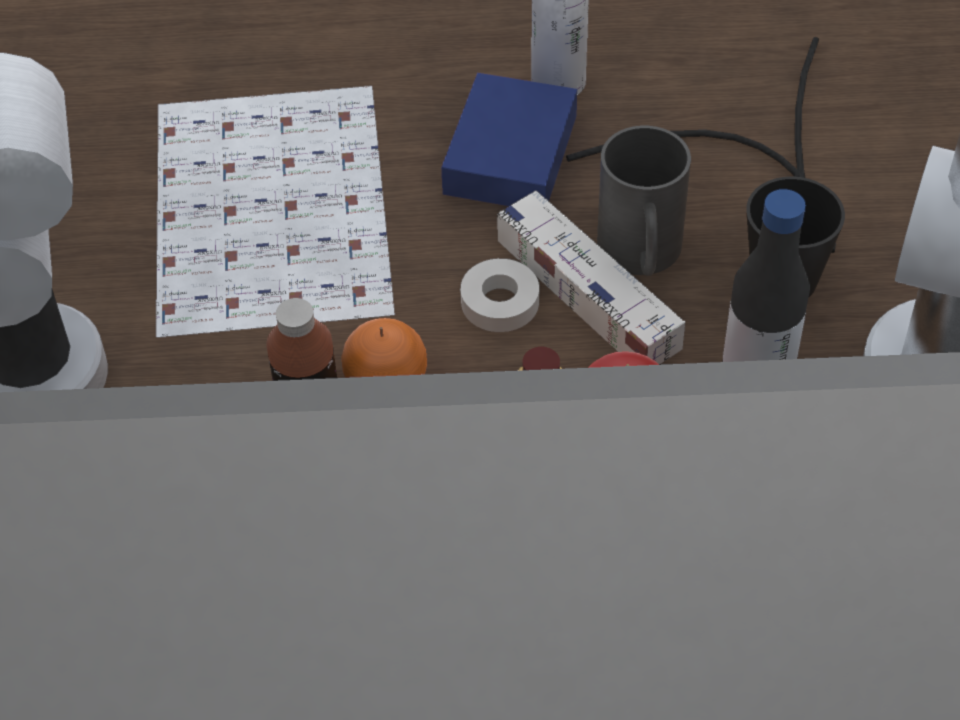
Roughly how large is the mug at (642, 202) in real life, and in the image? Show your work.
Real span ≈ 13.3 cm
Edges: (638, 274), (648, 126)
Apparent span = sqrt((648 - 638)^2 + (274 - 126)^2) = 148 px
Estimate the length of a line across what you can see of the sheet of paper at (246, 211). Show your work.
Real span ≈ 20.9 cm
Edges: (158, 220), (382, 199)
Apparent span = sqrt((382 - 158)^2 + (220 - 199)^2) = 225 px
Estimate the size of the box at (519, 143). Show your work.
Real span ≈ 10.3 cm
Edges: (455, 132), (564, 151)
Apparent span = sqrt((564 - 455)^2 + (151 - 132)^2) = 111 px
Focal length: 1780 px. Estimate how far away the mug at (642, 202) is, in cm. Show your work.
Depth = focal length * real span / apparent span = 1780 * 13.3 / 148 = 160.0 cm
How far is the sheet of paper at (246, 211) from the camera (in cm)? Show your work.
Depth = focal length * real span / apparent span = 1780 * 20.9 / 225 = 165.3 cm
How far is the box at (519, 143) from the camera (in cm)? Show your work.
Depth = focal length * real span / apparent span = 1780 * 10.3 / 111 = 165.2 cm
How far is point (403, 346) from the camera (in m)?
1.474
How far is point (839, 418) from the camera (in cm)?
90.4
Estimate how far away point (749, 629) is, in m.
1.068
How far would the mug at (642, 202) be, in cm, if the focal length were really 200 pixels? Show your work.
Depth = focal length * real span / apparent span = 200 * 13.3 / 148 = 18.0 cm
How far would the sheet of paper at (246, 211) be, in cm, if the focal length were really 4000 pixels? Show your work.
Depth = focal length * real span / apparent span = 4000 * 20.9 / 225 = 371.6 cm
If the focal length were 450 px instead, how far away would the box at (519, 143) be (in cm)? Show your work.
Depth = focal length * real span / apparent span = 450 * 10.3 / 111 = 41.8 cm
